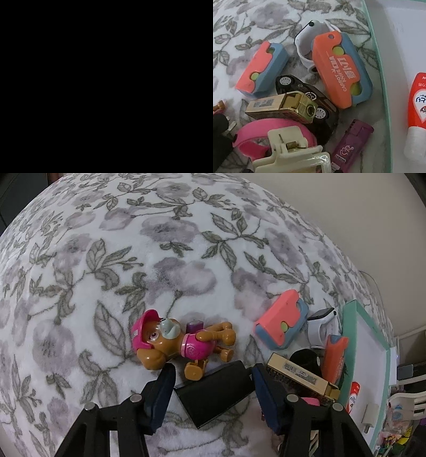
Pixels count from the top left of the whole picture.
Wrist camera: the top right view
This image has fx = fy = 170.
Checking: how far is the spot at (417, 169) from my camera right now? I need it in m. It's about 0.118 m away.
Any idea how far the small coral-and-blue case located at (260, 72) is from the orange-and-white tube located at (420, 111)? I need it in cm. 16.1 cm or so.
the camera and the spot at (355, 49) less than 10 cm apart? no
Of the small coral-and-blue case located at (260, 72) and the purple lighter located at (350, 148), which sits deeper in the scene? The small coral-and-blue case, it's more distant.
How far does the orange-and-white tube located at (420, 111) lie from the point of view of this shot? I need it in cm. Somewhere near 12.4 cm.
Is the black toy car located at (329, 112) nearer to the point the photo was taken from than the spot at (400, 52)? yes
